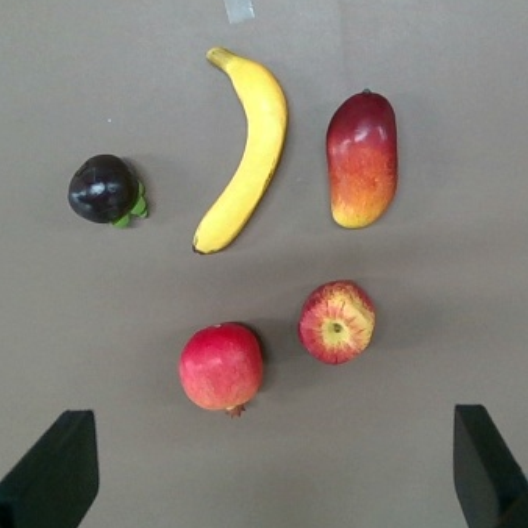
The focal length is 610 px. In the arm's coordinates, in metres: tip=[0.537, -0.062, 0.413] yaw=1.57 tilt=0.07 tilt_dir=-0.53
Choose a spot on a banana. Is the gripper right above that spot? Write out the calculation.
Banana: at (258, 91)
Going straight down, the gripper lands at: (321, 194)
Gap right in the image ≈ -0.053 m
Gap up in the image ≈ 0.097 m
Image right, in the arm's axes = (cos(yaw), sin(yaw)) = (cos(1.57), sin(1.57)) = (0.001, 1.000)
Image up, in the arm's axes = (-sin(yaw), cos(yaw)) = (-1.000, 0.001)
Move = gap right × image right + gap up × image up = -0.053 × (0.001, 1.000) + 0.097 × (-1.000, 0.001) = (-0.097, -0.053) m
New position = tip + move = (0.537, -0.062) + (-0.097, -0.053) = (0.440, -0.115) m
Distance to move = √((-0.097)² + (-0.053)²) = 0.111 m
Lined up (within 0.02 m)? 0.111 ≥ 0.02, so no
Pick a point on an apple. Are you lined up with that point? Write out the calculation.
Apple: at (338, 310)
Going straight down, the gripper lands at: (321, 194)
Gap right in the image ≈ 0.015 m
Gap up in the image ≈ -0.096 m
Image right, in the arm's axes = (cos(yaw), sin(yaw)) = (cos(1.57), sin(1.57)) = (0.001, 1.000)
Image up, in the arm's axes = (-sin(yaw), cos(yaw)) = (-1.000, 0.001)
Move = gap right × image right + gap up × image up = 0.015 × (0.001, 1.000) + (-0.096) × (-1.000, 0.001) = (0.096, 0.015) m
New position = tip + move = (0.537, -0.062) + (0.096, 0.015) = (0.633, -0.047) m
Distance to move = √(0.096² + 0.015²) = 0.097 m
Lined up (within 0.02 m)? 0.097 ≥ 0.02, so no
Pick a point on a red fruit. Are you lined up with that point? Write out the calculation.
Red fruit: at (221, 358)
Going straight down, the gripper lands at: (321, 194)
Gap right in the image ≈ -0.090 m
Gap up in the image ≈ -0.138 m
Image right, in the arm's axes = (cos(yaw), sin(yaw)) = (cos(1.57), sin(1.57)) = (0.001, 1.000)
Image up, in the arm's axes = (-sin(yaw), cos(yaw)) = (-1.000, 0.001)
Move = gap right × image right + gap up × image up = -0.090 × (0.001, 1.000) + (-0.138) × (-1.000, 0.001) = (0.138, -0.090) m
New position = tip + move = (0.537, -0.062) + (0.138, -0.090) = (0.675, -0.152) m
Distance to move = √(0.138² + (-0.090)²) = 0.165 m
Lined up (within 0.02 m)? 0.165 ≥ 0.02, so no
